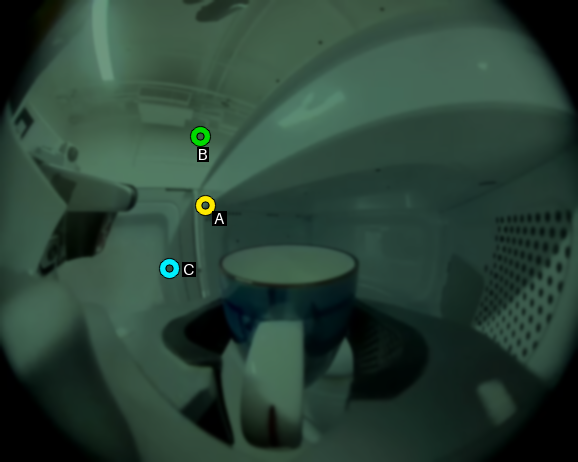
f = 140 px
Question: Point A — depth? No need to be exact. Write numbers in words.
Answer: Seventeen centimetres.

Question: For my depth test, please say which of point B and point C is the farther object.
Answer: Point B.

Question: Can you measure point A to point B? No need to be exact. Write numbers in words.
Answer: Three hundred forty-two centimetres.

